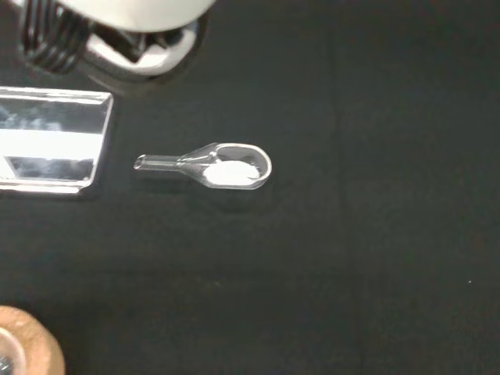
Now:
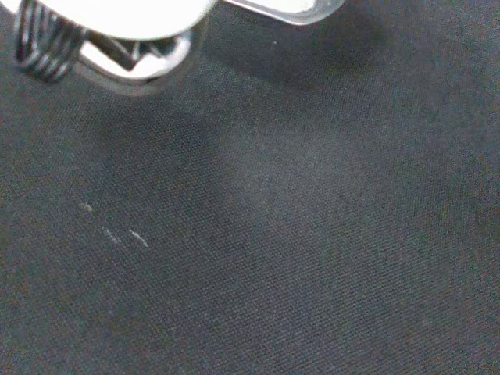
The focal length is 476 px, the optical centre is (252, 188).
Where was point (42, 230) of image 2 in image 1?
[186, 290]
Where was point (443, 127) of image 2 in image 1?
[321, 213]
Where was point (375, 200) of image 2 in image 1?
[299, 249]
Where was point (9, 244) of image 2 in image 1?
[178, 297]
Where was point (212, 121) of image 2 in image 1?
[232, 236]
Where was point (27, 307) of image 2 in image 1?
[190, 315]
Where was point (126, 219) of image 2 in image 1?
[212, 279]
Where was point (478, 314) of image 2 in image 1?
[346, 280]
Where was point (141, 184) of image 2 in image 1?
[214, 266]
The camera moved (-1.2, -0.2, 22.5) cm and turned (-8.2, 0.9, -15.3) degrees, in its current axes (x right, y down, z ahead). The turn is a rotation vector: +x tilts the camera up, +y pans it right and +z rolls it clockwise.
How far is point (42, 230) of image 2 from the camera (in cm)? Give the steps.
In image 1: (186, 290)
Lens distortion: small
With the camera's turn undone = (186, 290) rotated by (8.2, -0.9, 15.3) degrees = (164, 200)
Parallax in x = 164 - 42 = 122 px
Pixels from centre = 164 - 252 = -88 px
Depth = (focal length × move right - pixels from centre × move ahead) / parallax = (476 × (-1.2) - (-88) × 22.5) / 122 = (-571.2 - (-1980)) / 122 = 1408.8 / 122 = 11.5 cm
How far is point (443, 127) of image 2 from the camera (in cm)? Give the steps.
In image 1: (321, 213)
Lens distortion: small
With the camera's turn undone = (321, 213) rotated by (8.2, -0.9, 15.3) degrees = (313, 162)
Parallax in x = 313 - 443 = -130 px
Pixels from centre = 313 - 252 = 61 px
Depth = (focal length × move right - pixels from centre × move ahead) / parallax = (476 × (-1.2) - 61 × 22.5) / (-130) = (-571.2 - 1372.5) / (-130) = -1943.7 / (-130) = 15.0 cm
